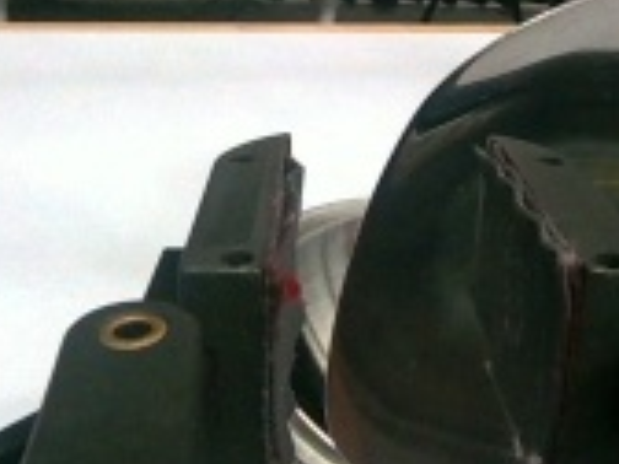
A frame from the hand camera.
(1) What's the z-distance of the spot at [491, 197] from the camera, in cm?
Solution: 10.2 centimeters
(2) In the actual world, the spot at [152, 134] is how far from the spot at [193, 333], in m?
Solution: 0.243 meters
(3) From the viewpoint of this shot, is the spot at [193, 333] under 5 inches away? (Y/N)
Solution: Y
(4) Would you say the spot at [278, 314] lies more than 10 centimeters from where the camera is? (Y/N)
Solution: N
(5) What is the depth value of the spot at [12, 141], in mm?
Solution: 282 millimeters
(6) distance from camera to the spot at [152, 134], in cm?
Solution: 30.4 centimeters
